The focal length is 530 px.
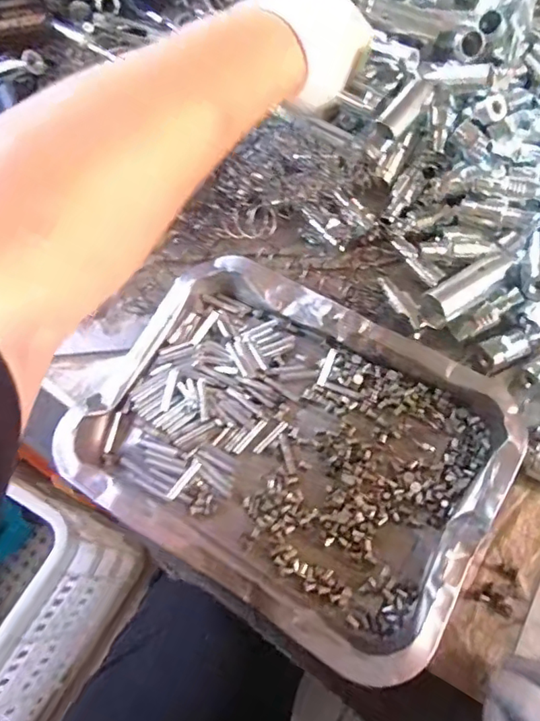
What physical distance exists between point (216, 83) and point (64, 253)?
113 mm

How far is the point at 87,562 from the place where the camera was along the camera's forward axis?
727mm

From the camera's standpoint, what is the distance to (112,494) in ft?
1.071

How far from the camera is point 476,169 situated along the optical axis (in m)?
0.393

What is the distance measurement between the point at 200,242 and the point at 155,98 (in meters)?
0.176

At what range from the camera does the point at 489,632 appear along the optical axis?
0.288m

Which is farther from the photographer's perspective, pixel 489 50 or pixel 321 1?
pixel 489 50

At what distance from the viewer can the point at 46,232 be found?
22.0 cm

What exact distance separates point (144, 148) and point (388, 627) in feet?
0.887

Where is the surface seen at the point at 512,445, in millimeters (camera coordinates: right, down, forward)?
(142, 49, 297)

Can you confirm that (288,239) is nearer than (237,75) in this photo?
No

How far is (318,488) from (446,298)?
14.3 cm

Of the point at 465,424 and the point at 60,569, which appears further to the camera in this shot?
the point at 60,569

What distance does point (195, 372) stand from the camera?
14.43 inches

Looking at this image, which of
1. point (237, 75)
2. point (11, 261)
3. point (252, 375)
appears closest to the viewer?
point (11, 261)

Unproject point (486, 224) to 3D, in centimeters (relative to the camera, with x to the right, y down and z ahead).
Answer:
(16.1, -10.1, 37.8)

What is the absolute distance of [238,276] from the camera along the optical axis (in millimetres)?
382

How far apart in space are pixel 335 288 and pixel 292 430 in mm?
107

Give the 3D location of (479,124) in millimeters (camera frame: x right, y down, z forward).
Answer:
(168, -189, 409)

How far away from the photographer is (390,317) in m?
0.374

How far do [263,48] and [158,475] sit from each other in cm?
25.5

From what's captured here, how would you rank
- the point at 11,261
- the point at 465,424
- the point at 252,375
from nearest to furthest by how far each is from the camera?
the point at 11,261, the point at 465,424, the point at 252,375

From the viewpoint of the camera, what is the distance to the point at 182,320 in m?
0.385
